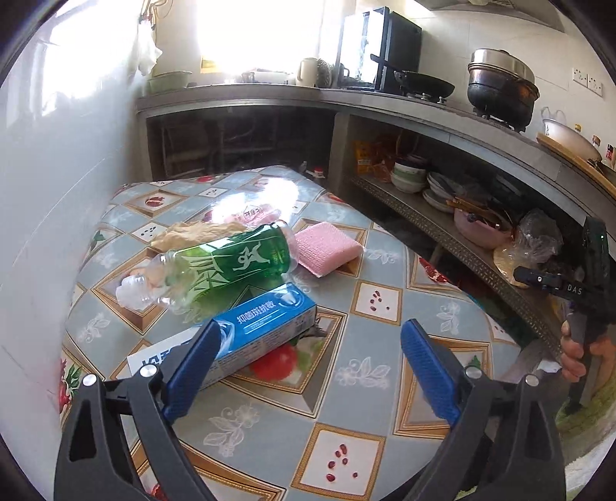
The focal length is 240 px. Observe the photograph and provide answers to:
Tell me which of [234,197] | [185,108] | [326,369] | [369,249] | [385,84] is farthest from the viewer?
[385,84]

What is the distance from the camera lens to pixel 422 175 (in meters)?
0.893

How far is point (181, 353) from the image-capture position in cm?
7.9

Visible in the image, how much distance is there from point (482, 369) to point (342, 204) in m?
0.419

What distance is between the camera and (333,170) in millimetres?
1183

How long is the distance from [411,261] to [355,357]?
202 millimetres

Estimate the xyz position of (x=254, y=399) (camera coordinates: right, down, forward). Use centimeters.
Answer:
(-4.7, 12.2, 17.7)

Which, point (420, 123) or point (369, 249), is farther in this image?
point (420, 123)

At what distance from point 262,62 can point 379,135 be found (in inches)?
38.61

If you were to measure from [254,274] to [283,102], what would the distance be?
43.28 inches

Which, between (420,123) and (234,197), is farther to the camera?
(420,123)

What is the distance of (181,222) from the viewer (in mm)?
390

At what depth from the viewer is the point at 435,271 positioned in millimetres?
337

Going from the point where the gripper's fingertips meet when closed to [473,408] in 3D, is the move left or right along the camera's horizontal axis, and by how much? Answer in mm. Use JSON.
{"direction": "right", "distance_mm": 50}

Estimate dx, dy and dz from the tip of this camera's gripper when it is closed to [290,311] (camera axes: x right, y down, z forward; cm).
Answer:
(-1.7, 1.4, 9.1)

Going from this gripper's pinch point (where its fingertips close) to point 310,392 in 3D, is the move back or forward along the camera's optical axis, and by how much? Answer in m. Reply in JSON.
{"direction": "forward", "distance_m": 0.059}

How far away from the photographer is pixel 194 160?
1.354 metres

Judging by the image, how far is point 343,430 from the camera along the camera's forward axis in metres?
0.161

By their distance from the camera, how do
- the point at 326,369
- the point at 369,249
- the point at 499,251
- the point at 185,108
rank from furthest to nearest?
1. the point at 185,108
2. the point at 499,251
3. the point at 369,249
4. the point at 326,369

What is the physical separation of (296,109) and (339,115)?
1.113 feet

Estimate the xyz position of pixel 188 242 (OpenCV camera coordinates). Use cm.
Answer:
(-16.9, -2.5, 30.5)

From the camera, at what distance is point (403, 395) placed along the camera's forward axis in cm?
18.8

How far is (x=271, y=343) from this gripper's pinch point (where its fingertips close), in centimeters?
9.7

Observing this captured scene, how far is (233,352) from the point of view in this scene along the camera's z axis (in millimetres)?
181

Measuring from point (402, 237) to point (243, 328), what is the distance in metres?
1.212

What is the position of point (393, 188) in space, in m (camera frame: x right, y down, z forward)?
(0.381, -0.322, 0.983)
